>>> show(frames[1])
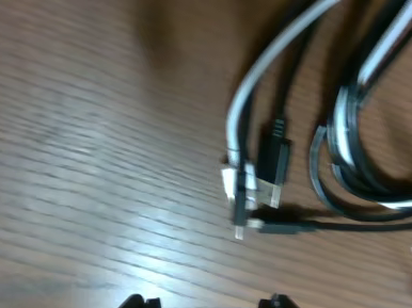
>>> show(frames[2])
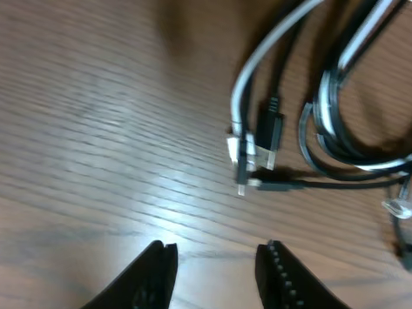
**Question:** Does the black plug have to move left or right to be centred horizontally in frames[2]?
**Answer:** Left.

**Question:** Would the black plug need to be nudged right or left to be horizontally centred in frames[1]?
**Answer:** Left.

